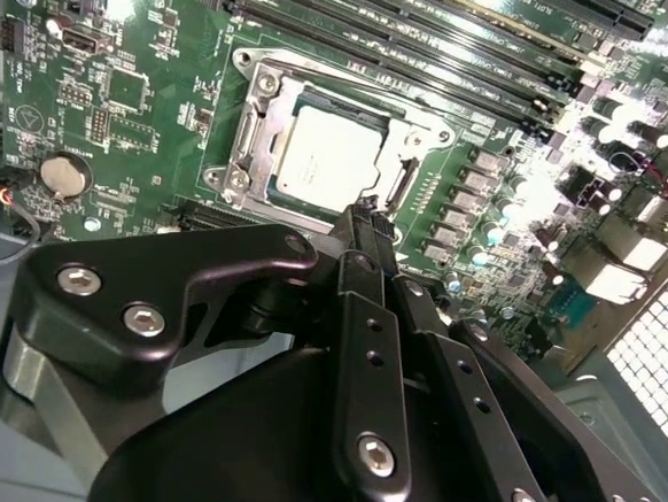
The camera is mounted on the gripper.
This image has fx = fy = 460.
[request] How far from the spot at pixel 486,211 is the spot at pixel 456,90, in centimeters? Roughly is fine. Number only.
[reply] 6
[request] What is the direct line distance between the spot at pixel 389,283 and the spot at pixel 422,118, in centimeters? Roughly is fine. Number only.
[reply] 10
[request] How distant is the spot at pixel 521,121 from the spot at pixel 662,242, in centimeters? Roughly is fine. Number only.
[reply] 9
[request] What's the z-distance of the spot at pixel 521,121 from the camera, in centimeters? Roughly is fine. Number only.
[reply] 20
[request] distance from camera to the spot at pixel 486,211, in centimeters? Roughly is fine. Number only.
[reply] 23
